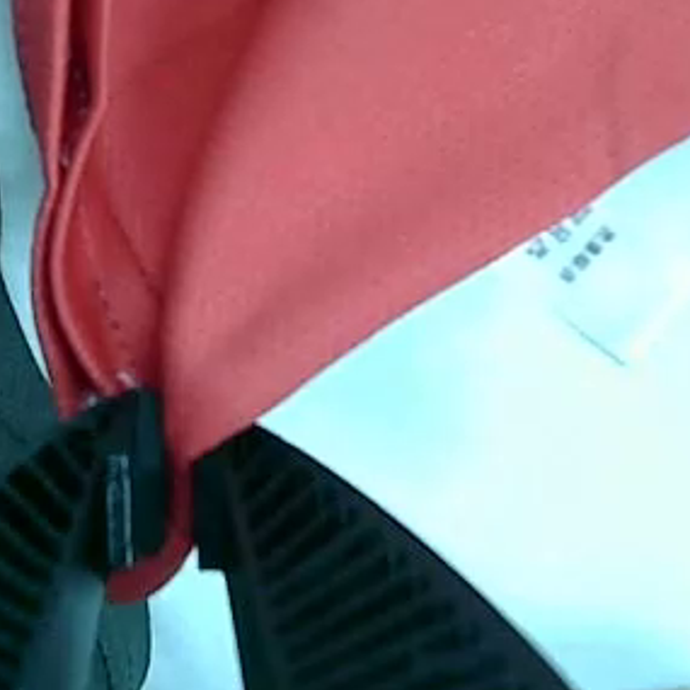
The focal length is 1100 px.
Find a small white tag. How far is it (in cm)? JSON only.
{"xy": [616, 284], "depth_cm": 16.0}
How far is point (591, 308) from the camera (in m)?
0.161
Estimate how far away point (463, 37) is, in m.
0.139
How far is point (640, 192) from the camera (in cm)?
15.5
